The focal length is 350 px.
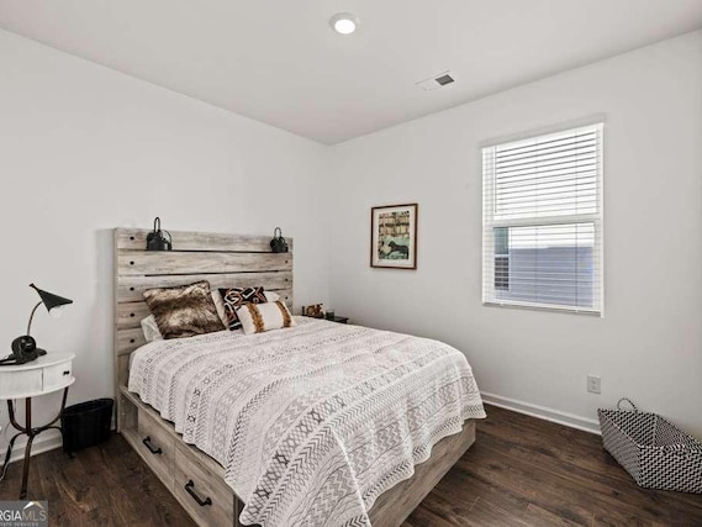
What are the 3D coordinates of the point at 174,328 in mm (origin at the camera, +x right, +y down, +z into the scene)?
(-1295, 482, 2667)

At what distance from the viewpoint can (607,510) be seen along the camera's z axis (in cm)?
176

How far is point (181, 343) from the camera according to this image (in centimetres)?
250

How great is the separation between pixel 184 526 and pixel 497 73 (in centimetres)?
345

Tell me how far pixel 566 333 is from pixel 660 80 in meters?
1.82

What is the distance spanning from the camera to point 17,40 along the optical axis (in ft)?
7.74

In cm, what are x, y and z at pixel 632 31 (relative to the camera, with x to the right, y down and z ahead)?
(177, -145, 216)

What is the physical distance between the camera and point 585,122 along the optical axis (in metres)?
2.55

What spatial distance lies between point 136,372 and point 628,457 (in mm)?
3120

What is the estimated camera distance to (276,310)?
3.08 m

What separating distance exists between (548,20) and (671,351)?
7.30ft

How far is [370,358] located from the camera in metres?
2.11

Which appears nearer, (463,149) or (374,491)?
(374,491)

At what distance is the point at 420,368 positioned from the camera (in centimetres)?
204

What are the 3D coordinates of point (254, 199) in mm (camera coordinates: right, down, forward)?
(-981, -660, 3685)

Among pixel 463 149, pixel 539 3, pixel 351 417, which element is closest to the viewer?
pixel 351 417

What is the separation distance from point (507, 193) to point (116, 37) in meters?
3.05

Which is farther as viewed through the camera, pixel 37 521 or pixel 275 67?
pixel 275 67

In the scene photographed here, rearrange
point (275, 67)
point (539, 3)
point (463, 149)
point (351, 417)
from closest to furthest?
point (351, 417)
point (539, 3)
point (275, 67)
point (463, 149)

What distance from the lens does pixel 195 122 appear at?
321 centimetres

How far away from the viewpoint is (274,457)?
4.46ft

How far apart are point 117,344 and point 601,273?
3.60 m

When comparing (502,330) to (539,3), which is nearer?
(539,3)
